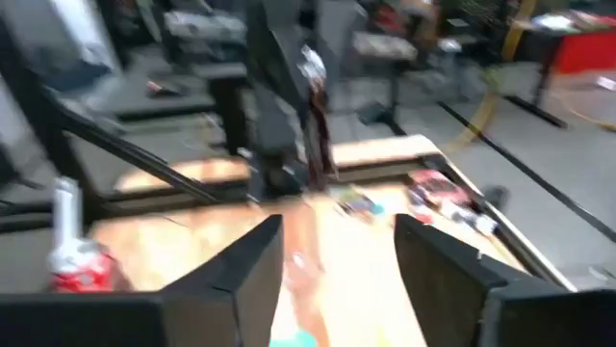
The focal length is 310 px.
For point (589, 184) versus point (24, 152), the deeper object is point (24, 152).
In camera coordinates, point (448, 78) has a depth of 11.3 ft.
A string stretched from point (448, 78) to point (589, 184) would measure 6.0 ft.
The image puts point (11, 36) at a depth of 1.4 ft.
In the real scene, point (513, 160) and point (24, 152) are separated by 12.7 ft, point to point.
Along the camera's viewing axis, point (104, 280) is 1.2 ft out.
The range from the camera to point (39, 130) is 1.6 ft.
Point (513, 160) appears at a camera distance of 7.5 ft.
